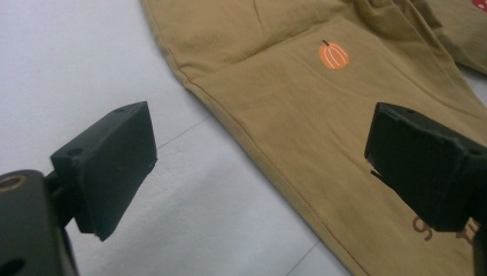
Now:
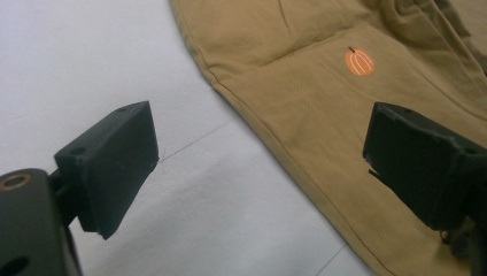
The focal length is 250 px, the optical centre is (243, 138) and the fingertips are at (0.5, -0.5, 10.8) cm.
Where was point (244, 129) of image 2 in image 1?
[215, 128]
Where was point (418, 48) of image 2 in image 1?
[392, 40]
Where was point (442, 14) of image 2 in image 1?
[413, 5]
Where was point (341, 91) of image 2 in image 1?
[315, 85]
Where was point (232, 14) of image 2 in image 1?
[204, 12]
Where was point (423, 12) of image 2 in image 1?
[395, 3]
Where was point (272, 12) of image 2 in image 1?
[246, 8]
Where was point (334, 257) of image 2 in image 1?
[307, 254]
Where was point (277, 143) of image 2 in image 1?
[248, 139]
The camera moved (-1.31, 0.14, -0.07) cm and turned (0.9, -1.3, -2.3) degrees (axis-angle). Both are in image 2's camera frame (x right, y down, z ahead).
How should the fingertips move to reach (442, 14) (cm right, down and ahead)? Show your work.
Match in image 1: (413, 5)
Lens distortion: small
With the camera's turn undone = (413, 5) rotated by (-0.9, 1.3, 2.3) degrees = (425, 15)
Shift in x = 425 - 442 = -17 px
Pixels from centre = 425 - 243 = 182 px
Depth = (focal length * move right - pixels from centre * move ahead) / shift = (250 * (-1.31) - 182 * (-0.07)) / (-17) = (-327.5 - (-12.74)) / (-17) = -314.76 / (-17) = 18.5 cm
Right of the camera ≈ 14.9 cm
Down from the camera ≈ -9.3 cm
Offset = (right, down, depth) - fingertips = (14.9, -9.3, 18.5) - (0.5, -0.5, 10.8) = (14.4, -8.8, 7.7) cm
Between the fingers? no
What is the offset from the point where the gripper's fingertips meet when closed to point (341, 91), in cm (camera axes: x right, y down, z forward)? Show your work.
Match in image 1: (315, 85)
Lens distortion: small
With the camera's turn undone = (315, 85) rotated by (-0.9, 1.3, 2.3) degrees = (323, 92)
Shift in x = 323 - 341 = -18 px
Pixels from centre = 323 - 243 = 80 px
Depth = (focal length * move right - pixels from centre * move ahead) / shift = (250 * (-1.31) - 80 * (-0.07)) / (-18) = (-327.5 - (-5.6)) / (-18) = -321.9 / (-18) = 17.9 cm
Right of the camera = (x - centre x) * depth / focal length = (341 - 243) * 17.9 / 250 = 7.0 cm
Down from the camera = (y - centre y) * depth / focal length = (91 - 138) * 17.9 / 250 = -3.4 cm
Offset = (right, down, depth) - fingertips = (7.0, -3.4, 17.9) - (0.5, -0.5, 10.8) = (6.5, -2.9, 7.1) cm
Between the fingers? no
